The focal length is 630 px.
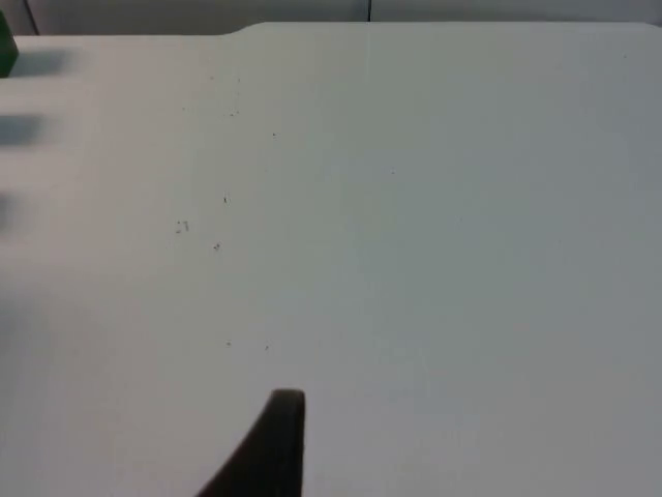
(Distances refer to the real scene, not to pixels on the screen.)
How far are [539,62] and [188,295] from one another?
1.536ft

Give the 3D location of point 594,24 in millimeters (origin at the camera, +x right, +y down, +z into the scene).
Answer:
(311, -285, 748)

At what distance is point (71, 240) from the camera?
0.509m

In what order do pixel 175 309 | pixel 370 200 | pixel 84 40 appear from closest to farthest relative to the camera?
1. pixel 175 309
2. pixel 370 200
3. pixel 84 40

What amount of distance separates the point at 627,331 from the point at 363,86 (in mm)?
356

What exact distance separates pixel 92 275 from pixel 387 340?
0.753ft

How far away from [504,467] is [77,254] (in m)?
0.351

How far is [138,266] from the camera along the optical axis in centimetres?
49.2

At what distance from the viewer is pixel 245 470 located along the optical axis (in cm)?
8.5

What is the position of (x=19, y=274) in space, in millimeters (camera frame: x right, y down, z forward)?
(-237, 6, 485)

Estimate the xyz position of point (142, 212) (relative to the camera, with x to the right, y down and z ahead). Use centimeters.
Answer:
(-15.7, -4.5, 53.0)

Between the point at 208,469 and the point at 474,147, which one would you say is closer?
the point at 208,469

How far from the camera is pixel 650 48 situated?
2.354 feet

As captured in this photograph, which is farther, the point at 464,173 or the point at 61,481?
the point at 464,173

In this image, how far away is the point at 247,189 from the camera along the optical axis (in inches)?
21.70

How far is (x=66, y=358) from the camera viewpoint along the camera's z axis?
0.436 meters

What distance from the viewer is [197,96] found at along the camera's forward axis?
641 mm

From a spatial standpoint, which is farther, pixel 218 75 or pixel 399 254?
pixel 218 75

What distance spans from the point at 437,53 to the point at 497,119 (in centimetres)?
12.9

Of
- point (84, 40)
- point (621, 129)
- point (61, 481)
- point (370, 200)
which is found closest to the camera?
point (61, 481)

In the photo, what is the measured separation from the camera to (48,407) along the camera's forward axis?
41.2 centimetres

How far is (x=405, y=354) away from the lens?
1.448ft
